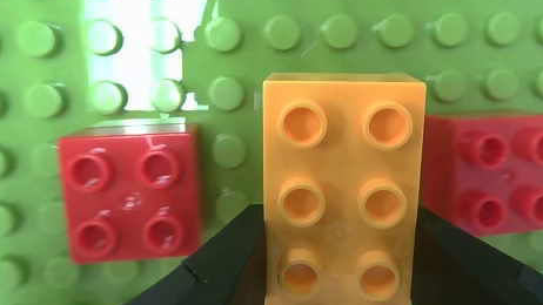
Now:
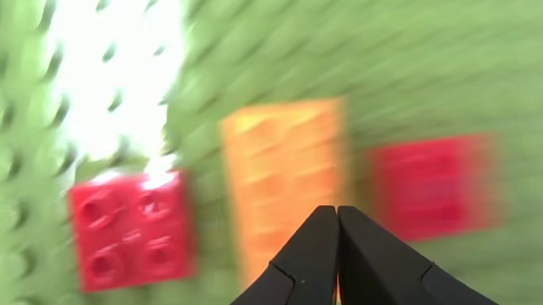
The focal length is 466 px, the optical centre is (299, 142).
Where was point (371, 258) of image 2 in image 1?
on the gripper
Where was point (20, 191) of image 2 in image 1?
[7, 135]
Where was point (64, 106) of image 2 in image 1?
[60, 37]
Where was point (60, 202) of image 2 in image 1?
[53, 152]
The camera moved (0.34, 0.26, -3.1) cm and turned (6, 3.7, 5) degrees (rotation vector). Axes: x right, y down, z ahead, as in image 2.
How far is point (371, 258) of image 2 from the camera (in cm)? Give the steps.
Same point in image 1: it moves with the camera, so can't triangulate
Depth ≈ 7.7 cm
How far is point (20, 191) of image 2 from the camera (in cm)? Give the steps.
Same point in image 1: (7, 135)
Lens distortion: small
With the camera's turn undone = (7, 135) rotated by (-6, -3.7, -5) degrees = (-36, 213)
Shift in x = -36 − 20 = -56 px
Pixels from centre = -36 − 299 = -335 px
Depth = (focal length × move right − pixels from centre × move ahead) / shift = (466 × 0.34 − (-335) × (-3.1)) / (-56) = (158.44 − 1038.5) / (-56) = -880.06 / (-56) = 15.7 cm
